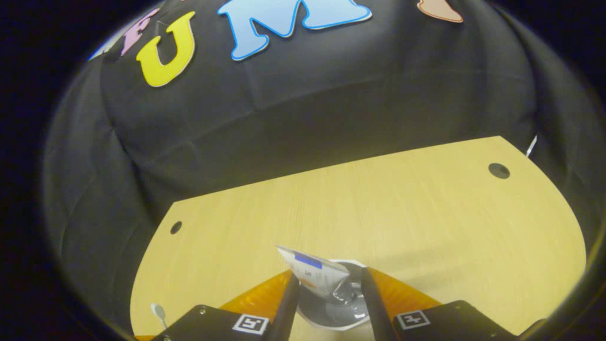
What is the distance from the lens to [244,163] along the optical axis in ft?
1.756

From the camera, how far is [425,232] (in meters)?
0.229

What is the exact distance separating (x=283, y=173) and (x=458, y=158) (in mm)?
453

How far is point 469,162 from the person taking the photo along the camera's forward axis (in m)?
0.305

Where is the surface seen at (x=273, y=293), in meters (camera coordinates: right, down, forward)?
(-0.022, 0.088, 0.097)

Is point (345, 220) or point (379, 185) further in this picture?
point (379, 185)

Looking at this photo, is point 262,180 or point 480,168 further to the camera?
point 262,180

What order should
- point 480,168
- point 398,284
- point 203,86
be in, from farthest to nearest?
point 203,86, point 480,168, point 398,284

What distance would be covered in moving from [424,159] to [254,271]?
0.440 m

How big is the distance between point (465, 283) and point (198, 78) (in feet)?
2.419

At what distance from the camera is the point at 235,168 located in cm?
55.1

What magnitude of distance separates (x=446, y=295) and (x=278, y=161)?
0.489 meters

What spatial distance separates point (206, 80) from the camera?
415 millimetres

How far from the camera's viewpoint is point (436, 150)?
38.4 centimetres

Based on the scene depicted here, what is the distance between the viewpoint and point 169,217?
1.699 feet

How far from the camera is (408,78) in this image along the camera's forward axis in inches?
13.18

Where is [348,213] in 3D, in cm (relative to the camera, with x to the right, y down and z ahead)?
(8.0, 8.7, 32.3)

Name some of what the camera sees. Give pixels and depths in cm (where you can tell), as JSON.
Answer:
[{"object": "cup", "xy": [331, 316]}, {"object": "toothpaste tube", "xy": [316, 272], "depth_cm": 10.0}]
